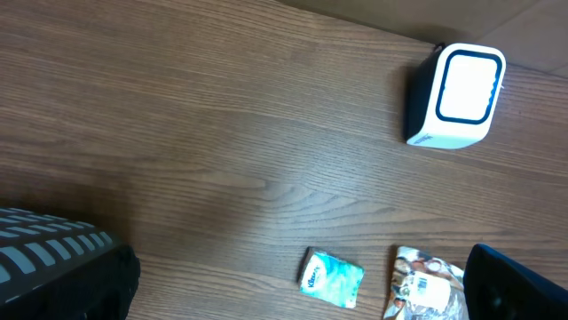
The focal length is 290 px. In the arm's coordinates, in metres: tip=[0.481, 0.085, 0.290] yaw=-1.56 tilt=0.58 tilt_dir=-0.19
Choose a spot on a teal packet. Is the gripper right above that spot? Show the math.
Teal packet: at (332, 276)
Going straight down, the gripper lands at: (255, 209)
Gap right in the image ≈ 0.098 m
Gap up in the image ≈ -0.082 m
Image right, in the arm's axes = (cos(yaw), sin(yaw)) = (cos(-1.56), sin(-1.56)) = (0.011, -1.000)
Image up, in the arm's axes = (-sin(yaw), cos(yaw)) = (1.000, 0.011)
Move = gap right × image right + gap up × image up = 0.098 × (0.011, -1.000) + (-0.082) × (1.000, 0.011) = (-0.081, -0.099) m
Target = tip + move = (0.481, 0.085) + (-0.081, -0.099) = (0.400, -0.014) m
Distance to move = √((-0.081)² + (-0.099)²) = 0.128 m
Lined up (within 0.02 m)? 0.128 ≥ 0.02, so no
